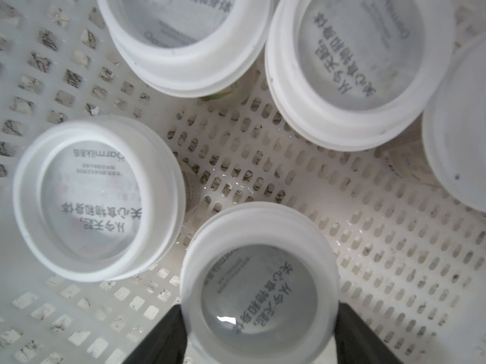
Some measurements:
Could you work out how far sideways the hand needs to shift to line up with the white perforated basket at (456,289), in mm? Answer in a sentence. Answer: Relative to the jaws, the side-to-side position of the white perforated basket at (456,289) is 153 mm to the right.
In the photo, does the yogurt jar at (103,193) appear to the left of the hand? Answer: yep
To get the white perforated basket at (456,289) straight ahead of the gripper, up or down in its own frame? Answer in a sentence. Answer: For pointing at the white perforated basket at (456,289), the required vertical shift in the end effector's frame is down.
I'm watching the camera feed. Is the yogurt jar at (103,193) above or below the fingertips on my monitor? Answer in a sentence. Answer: The yogurt jar at (103,193) appears above the fingertips in the photo.
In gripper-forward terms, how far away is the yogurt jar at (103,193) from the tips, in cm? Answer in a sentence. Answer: The approach-axis offset between the TCP and the yogurt jar at (103,193) is 2.5 cm.
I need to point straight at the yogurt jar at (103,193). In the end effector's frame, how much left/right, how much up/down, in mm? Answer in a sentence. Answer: In the tool frame, pointing the fingers straight at the yogurt jar at (103,193) calls for a shift of 68 mm to the left and 44 mm up.
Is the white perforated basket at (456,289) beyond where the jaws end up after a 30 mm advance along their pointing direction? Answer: yep
